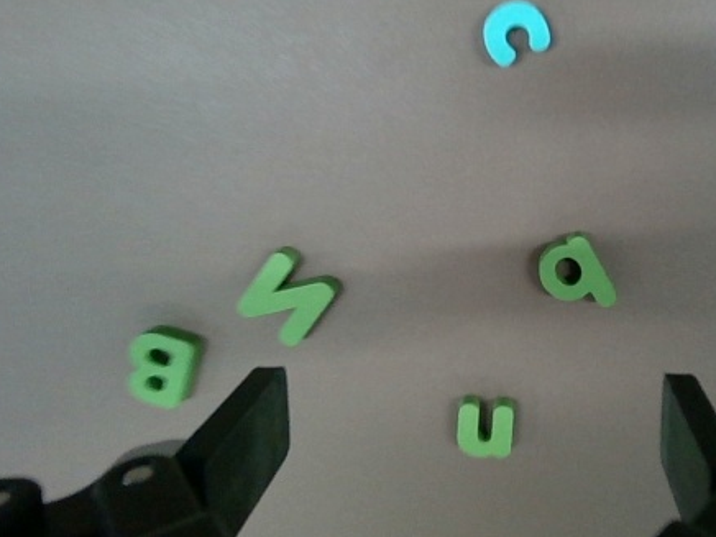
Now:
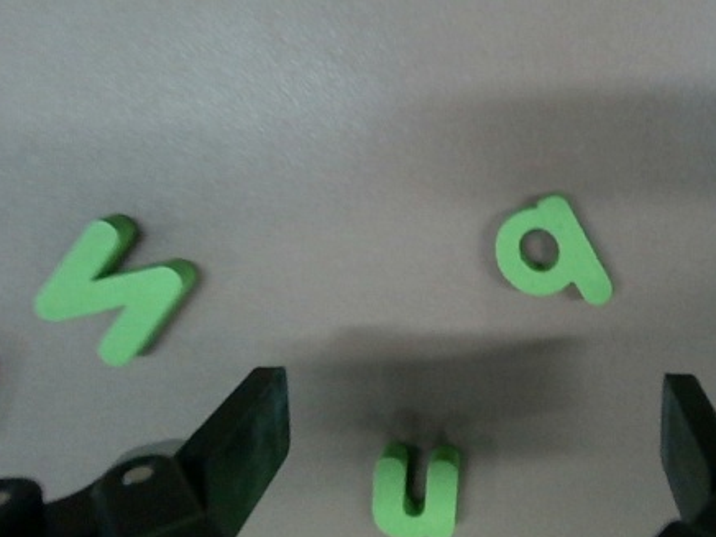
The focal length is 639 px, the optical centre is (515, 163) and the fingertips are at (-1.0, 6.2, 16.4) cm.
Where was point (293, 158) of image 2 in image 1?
[401, 208]
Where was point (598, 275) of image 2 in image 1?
[607, 288]
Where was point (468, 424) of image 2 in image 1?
[521, 383]
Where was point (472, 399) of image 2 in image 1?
[523, 368]
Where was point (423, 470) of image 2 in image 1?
[490, 412]
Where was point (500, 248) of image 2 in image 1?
[542, 270]
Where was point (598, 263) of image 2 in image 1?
[608, 280]
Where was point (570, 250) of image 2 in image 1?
[589, 271]
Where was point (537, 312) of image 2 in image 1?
[566, 311]
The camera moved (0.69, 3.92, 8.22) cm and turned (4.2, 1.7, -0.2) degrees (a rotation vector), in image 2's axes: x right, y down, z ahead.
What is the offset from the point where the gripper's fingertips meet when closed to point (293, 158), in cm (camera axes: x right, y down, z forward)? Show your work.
In image 1: (401, 208)
Lens distortion: small
Without the rotation = (401, 208) rotated by (-4.2, -1.7, 0.2) degrees = (380, 255)
Shift in y = 255 - 158 = 97 px
Pixels from centre = 255 - 163 = 92 px
Depth = (focal length × move down - pixels from centre × move ahead) / shift = (639 × 3.92 - 92 × 8.22) / 97 = (2504.88 - 756.24) / 97 = 1748.64 / 97 = 18.0 cm
Right of the camera = (x - centre x) × depth / focal length = (293 - 515) × 18.0 / 639 = -6.3 cm
Down from the camera = (y - centre y) × depth / focal length = (158 - 163) × 18.0 / 639 = -0.1 cm
From the fingertips = (right, down, depth) - fingertips = (-6.3, -0.1, 18.0) - (-1.0, 6.2, 16.4) = (-5.3, -6.3, 1.6) cm
Between the fingers? no
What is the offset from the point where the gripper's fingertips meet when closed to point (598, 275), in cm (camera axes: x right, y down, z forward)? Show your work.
In image 1: (607, 288)
Lens distortion: small
Without the rotation = (607, 288) rotated by (-4.2, -1.7, 0.2) degrees = (589, 337)
Shift in y = 337 - 275 = 62 px
Pixels from centre = 337 - 163 = 174 px
Depth = (focal length × move down - pixels from centre × move ahead) / shift = (639 × 3.92 - 174 × 8.22) / 62 = (2504.88 - 1430.28) / 62 = 1074.6 / 62 = 17.3 cm
Right of the camera = (x - centre x) × depth / focal length = (598 - 515) × 17.3 / 639 = 2.2 cm
Down from the camera = (y - centre y) × depth / focal length = (275 - 163) × 17.3 / 639 = 3.0 cm
From the fingertips = (right, down, depth) - fingertips = (2.2, 3.0, 17.3) - (-1.0, 6.2, 16.4) = (3.2, -3.2, 0.9) cm
Between the fingers? no
